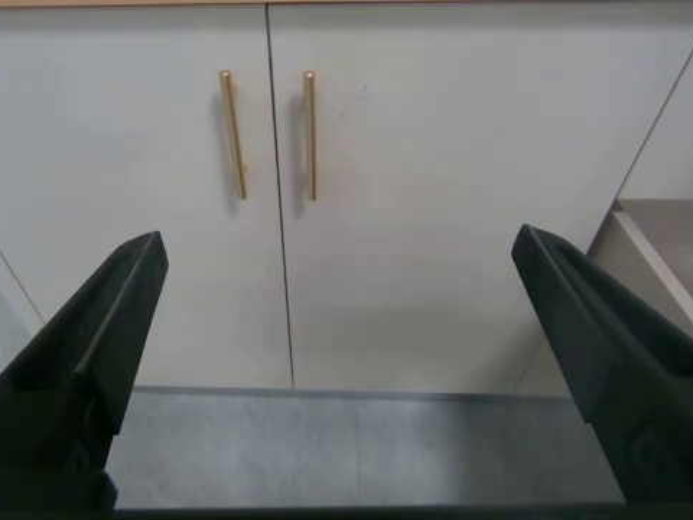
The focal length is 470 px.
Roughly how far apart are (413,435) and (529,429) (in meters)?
0.217

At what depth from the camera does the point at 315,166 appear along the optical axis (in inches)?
19.64

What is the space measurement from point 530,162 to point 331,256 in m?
0.253

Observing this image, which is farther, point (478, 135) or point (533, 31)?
point (478, 135)

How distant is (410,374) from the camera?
0.805 m

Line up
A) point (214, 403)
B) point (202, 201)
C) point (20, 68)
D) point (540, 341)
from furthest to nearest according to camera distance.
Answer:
1. point (214, 403)
2. point (540, 341)
3. point (202, 201)
4. point (20, 68)

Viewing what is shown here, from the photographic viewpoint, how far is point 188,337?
70.5cm

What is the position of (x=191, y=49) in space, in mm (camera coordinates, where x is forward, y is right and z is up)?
(417, -141, 190)

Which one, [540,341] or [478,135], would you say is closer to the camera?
[478,135]

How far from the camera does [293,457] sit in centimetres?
82.8

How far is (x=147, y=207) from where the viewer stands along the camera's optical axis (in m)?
0.537

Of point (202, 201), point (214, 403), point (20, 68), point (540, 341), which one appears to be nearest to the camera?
point (20, 68)

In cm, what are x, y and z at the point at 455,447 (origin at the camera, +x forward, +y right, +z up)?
(86.3, 19.3, -33.5)

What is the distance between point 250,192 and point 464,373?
1.601 feet

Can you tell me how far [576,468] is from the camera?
0.855 metres

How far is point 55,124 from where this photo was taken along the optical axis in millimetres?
459

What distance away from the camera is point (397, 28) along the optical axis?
1.368 feet

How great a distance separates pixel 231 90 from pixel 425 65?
0.180 m

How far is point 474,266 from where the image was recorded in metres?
0.634

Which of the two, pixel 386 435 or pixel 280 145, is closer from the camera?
pixel 280 145

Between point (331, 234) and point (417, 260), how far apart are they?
0.396 ft

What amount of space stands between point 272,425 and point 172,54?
665 mm

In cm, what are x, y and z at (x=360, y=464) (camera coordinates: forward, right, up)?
(82.7, 2.2, -35.7)
